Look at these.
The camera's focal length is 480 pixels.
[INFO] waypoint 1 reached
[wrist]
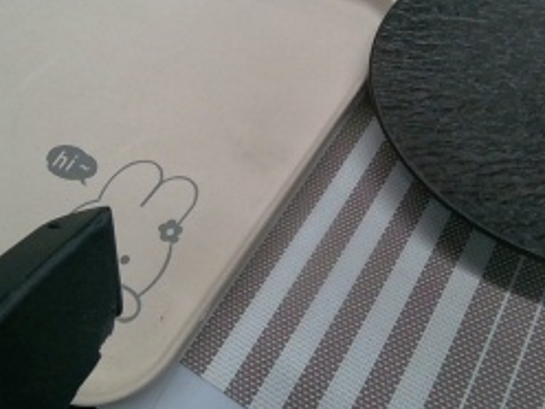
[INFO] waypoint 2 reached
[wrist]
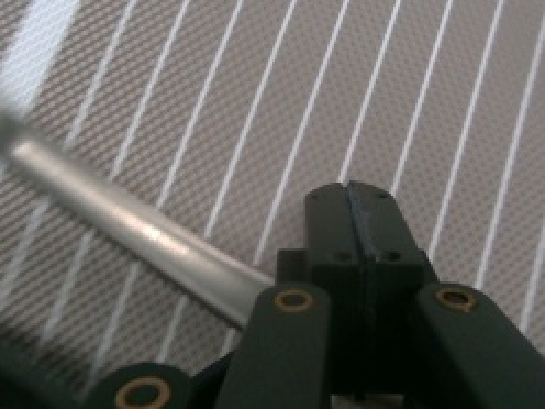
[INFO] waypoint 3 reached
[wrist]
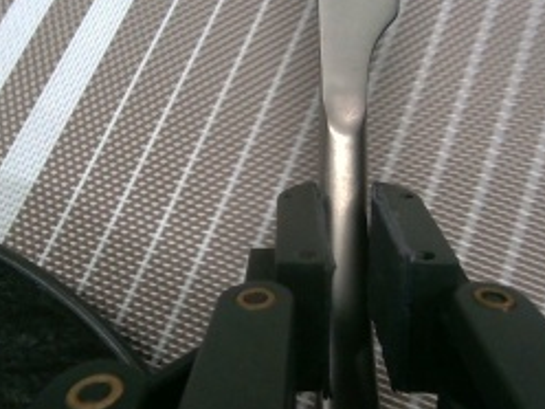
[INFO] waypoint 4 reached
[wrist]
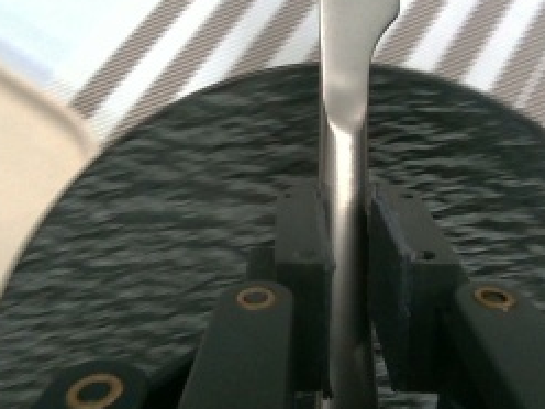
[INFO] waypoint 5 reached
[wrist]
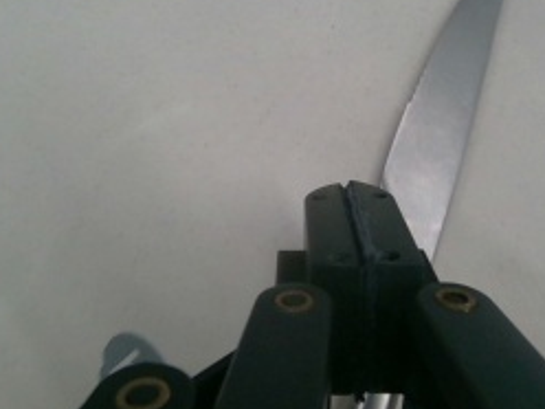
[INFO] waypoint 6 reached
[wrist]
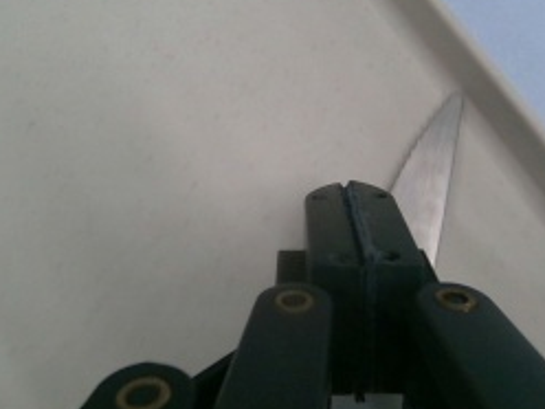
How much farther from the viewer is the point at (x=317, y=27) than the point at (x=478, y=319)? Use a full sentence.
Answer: The offset in depth of the point at (x=317, y=27) relative to the point at (x=478, y=319) is 62 millimeters.
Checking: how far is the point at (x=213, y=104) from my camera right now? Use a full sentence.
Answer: The distance from the camera to the point at (x=213, y=104) comes out to 125 millimeters.
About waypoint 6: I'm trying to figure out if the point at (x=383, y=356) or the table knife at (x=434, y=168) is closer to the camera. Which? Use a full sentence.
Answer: In the depth comparison of the point at (x=383, y=356) and the table knife at (x=434, y=168), the closer one is the point at (x=383, y=356).
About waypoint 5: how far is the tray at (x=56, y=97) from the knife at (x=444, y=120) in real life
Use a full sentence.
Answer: A straight line from the knife at (x=444, y=120) to the tray at (x=56, y=97) would be 127 millimeters long.
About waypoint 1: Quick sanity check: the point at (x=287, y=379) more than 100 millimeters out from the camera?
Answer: Yes
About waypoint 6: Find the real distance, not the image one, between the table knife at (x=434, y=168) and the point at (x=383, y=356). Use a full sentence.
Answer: The table knife at (x=434, y=168) and the point at (x=383, y=356) are 56 millimeters apart.
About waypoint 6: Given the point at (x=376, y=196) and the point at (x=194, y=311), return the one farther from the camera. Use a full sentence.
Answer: Comparing the point at (x=194, y=311) and the point at (x=376, y=196), the more distant object is the point at (x=194, y=311).
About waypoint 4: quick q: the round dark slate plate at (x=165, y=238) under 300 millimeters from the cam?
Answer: Yes
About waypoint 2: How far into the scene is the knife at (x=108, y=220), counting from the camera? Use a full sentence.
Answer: The knife at (x=108, y=220) lies at roughly 108 millimeters from the camera.
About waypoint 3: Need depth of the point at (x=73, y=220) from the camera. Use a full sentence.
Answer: The estimated depth of the point at (x=73, y=220) from the camera is 130 millimeters.
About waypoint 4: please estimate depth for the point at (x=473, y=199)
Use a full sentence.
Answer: The scene depth at the point at (x=473, y=199) is 148 millimeters.
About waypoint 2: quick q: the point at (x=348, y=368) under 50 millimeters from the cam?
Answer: No
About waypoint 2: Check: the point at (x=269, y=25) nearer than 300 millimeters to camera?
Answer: Yes
